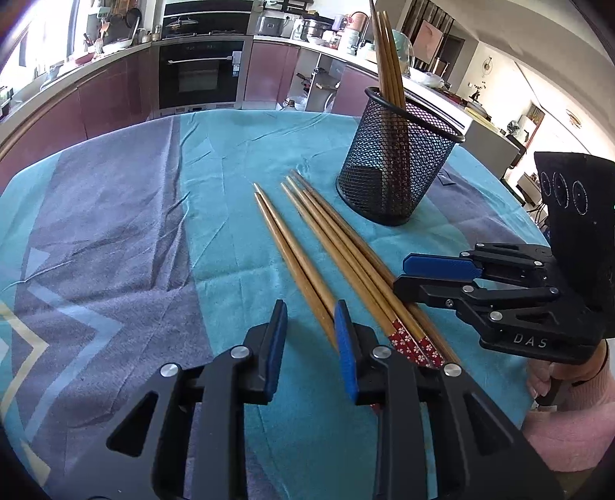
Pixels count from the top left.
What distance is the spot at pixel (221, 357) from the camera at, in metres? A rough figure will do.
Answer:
Around 0.07 metres.
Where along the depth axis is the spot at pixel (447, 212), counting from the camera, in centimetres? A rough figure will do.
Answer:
24 centimetres.
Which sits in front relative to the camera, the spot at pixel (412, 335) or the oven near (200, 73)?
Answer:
That would be the spot at pixel (412, 335).
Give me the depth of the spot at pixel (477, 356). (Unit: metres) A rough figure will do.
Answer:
0.13 metres or so.
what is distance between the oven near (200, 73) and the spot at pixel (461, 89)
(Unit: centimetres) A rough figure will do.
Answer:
approx 450 centimetres
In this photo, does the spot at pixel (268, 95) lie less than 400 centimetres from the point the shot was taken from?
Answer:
yes
